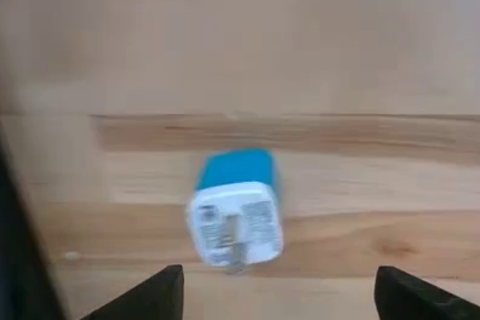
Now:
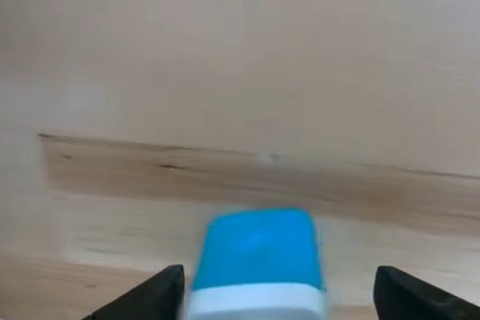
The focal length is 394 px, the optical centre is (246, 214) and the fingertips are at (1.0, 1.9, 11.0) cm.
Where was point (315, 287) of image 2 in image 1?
[266, 184]
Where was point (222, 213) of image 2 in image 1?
[212, 156]
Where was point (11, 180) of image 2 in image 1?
[75, 148]
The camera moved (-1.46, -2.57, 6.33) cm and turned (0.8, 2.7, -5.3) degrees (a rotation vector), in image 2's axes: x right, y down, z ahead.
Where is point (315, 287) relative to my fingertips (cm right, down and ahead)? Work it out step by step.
In image 1: (266, 184)
Lens distortion: small
With the camera's turn undone = (266, 184) rotated by (-0.8, -2.7, 5.3) degrees = (250, 191)
Disparity in y = 191 - 287 = -96 px
Pixels from centre = 191 - 214 = -23 px
Depth = (focal length * move down - pixels from centre * move ahead) / disparity = (394 * (-2.57) - (-23) * 6.33) / (-96) = (-1012.58 - (-145.59)) / (-96) = -866.99 / (-96) = 9.0 cm
Right of the camera = (x - centre x) * depth / focal length = (315 - 246) * 9.0 / 394 = 1.6 cm
Down from the camera = (y - centre y) * depth / focal length = (287 - 214) * 9.0 / 394 = 1.7 cm
From the fingertips = (right, down, depth) - fingertips = (1.6, 1.7, 9.0) - (1.0, 1.9, 11.0) = (0.6, -0.2, -2.0) cm
Between the fingers? yes
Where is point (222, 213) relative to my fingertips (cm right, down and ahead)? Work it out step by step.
In image 1: (212, 156)
Lens distortion: small
With the camera's turn undone = (212, 156) rotated by (-0.8, -2.7, 5.3) degrees = (199, 158)
Disparity in y = 158 - 213 = -55 px
Pixels from centre = 158 - 214 = -56 px
Depth = (focal length * move down - pixels from centre * move ahead) / disparity = (394 * (-2.57) - (-56) * 6.33) / (-55) = (-1012.58 - (-354.48)) / (-55) = -658.1 / (-55) = 12.0 cm
Right of the camera = (x - centre x) * depth / focal length = (222 - 246) * 12.0 / 394 = -0.7 cm
Down from the camera = (y - centre y) * depth / focal length = (213 - 214) * 12.0 / 394 = 0.0 cm
From the fingertips = (right, down, depth) - fingertips = (-0.7, 0.0, 12.0) - (1.0, 1.9, 11.0) = (-1.7, -1.9, 1.0) cm
Between the fingers? no
